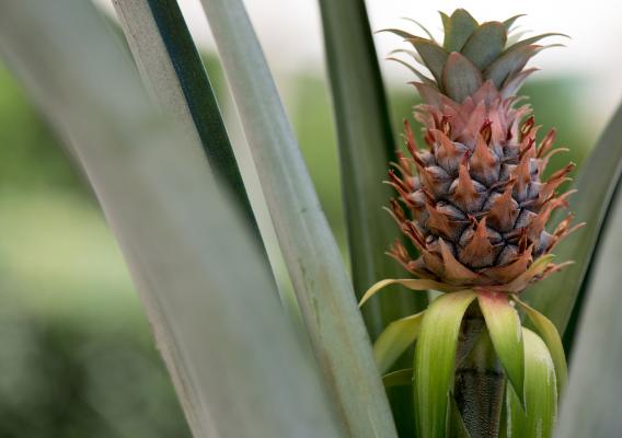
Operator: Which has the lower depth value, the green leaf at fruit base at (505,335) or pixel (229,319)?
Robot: Should be pixel (229,319).
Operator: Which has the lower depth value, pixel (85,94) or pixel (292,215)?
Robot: Should be pixel (85,94).
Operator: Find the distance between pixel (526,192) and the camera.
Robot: That's 66.4 cm.
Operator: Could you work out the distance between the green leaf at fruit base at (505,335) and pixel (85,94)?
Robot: 28.2 cm
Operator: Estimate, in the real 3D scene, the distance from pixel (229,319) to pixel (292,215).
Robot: Close to 13.2 cm.
